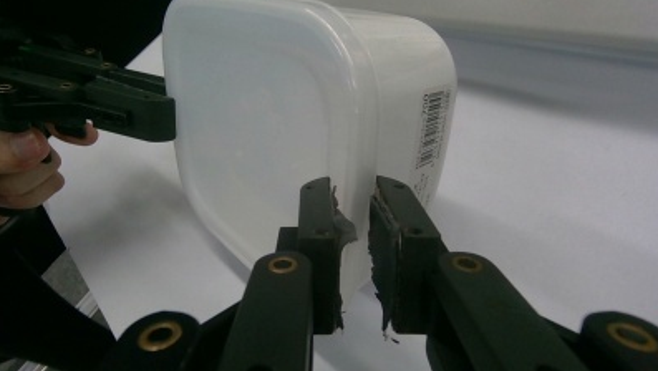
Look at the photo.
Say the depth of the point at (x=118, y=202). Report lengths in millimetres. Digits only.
308
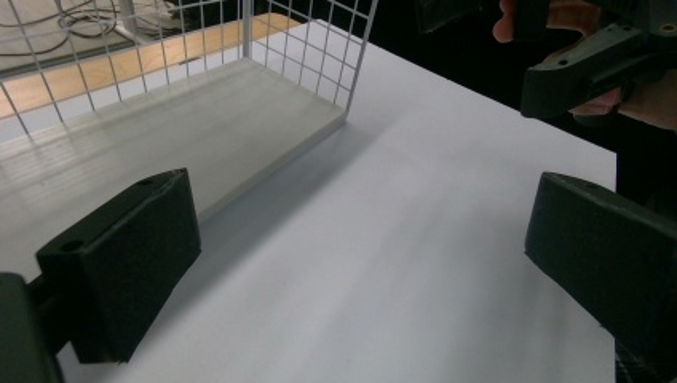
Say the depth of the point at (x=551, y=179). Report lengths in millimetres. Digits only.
84
